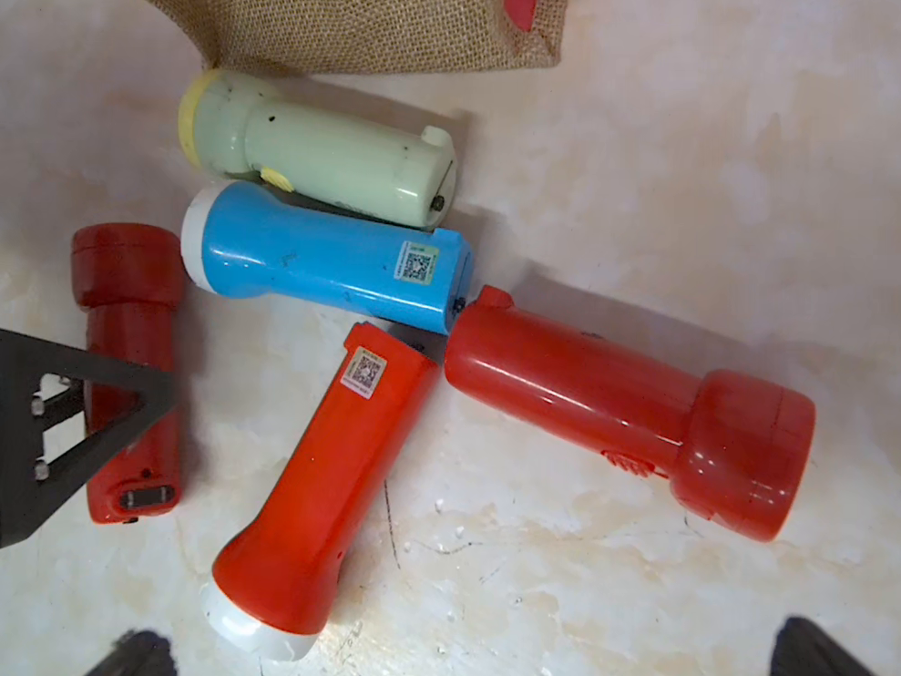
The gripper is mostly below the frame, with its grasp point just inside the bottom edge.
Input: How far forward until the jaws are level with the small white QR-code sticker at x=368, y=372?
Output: 13.9 cm
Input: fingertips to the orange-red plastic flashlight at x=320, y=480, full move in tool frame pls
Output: Left by 5.8 cm, down by 6.7 cm and forward by 11.7 cm
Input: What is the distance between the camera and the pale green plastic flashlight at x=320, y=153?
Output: 25.5 cm
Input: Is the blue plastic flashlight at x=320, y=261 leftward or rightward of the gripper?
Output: Left
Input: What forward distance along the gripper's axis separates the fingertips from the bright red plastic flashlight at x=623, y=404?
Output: 10.6 cm
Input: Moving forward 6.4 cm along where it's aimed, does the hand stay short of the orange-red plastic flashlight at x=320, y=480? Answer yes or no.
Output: Yes
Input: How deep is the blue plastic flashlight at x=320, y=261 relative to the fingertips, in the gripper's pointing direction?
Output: 16.6 cm
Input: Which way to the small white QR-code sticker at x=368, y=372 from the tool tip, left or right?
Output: Left
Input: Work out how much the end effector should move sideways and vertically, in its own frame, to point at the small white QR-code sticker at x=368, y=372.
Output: Left by 4.1 cm and down by 3.6 cm
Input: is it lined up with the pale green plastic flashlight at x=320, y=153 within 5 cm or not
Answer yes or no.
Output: No
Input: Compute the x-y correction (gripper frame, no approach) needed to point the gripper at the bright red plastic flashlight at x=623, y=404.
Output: Right by 4.9 cm and down by 2.7 cm
